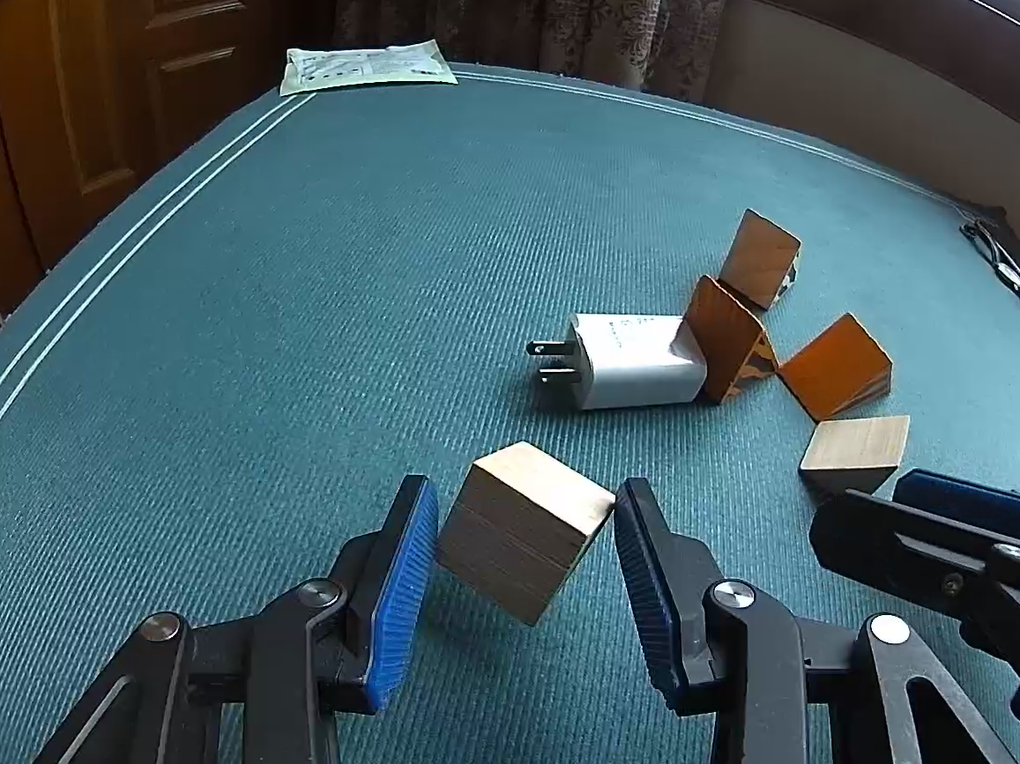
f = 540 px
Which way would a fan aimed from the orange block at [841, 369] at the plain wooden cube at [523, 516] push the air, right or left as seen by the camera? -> left
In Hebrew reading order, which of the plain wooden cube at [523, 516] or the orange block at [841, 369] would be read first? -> the orange block
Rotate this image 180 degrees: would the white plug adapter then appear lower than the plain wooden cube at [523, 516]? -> yes
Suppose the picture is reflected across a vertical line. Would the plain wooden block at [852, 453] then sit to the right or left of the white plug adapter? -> left
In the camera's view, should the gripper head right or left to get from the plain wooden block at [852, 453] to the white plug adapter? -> left
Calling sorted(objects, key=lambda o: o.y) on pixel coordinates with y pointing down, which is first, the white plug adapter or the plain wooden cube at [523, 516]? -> the white plug adapter
